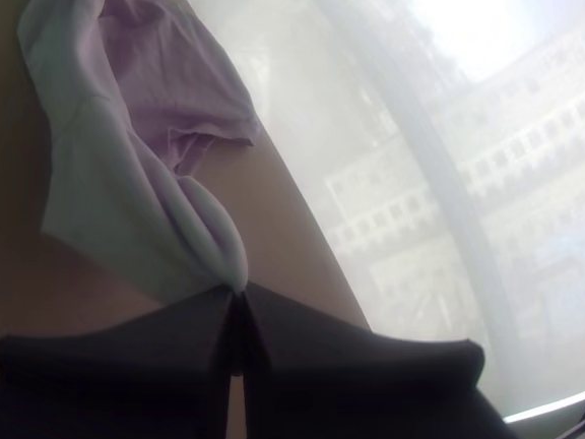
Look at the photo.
Operator: From the camera's point of view, is the t-shirt at (x=109, y=190) or the point at (x=185, y=129) farther away?
(1) the point at (x=185, y=129) (2) the t-shirt at (x=109, y=190)
Robot: 1
Operator: please estimate depth for the point at (x=107, y=157)
(1) 4.4 in (2) 7.4 in
Robot: 1
Operator: Guess how far the point at (x=352, y=264) is from the lens.
(1) 30.6 in (2) 50.2 in
Robot: 1
Operator: Quick sanity check: the point at (x=187, y=90) more than 40 in out from the camera?
(1) Yes (2) No
Robot: 2
Operator: Give me the difference in range between the point at (x=178, y=122) and the point at (x=102, y=408), the first being farther.
(1) 14.1 in (2) 8.6 in (3) 23.2 in (4) 5.2 in
Robot: 1
